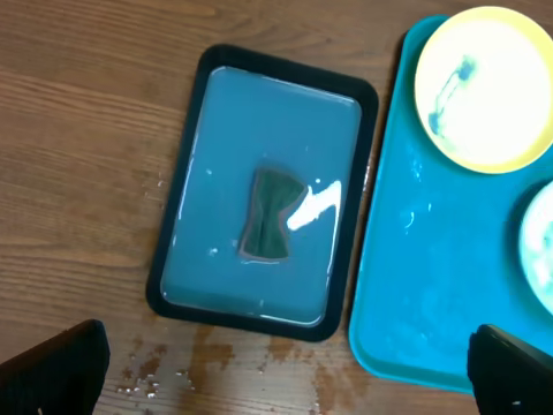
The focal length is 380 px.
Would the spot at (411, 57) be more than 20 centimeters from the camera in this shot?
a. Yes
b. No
a.
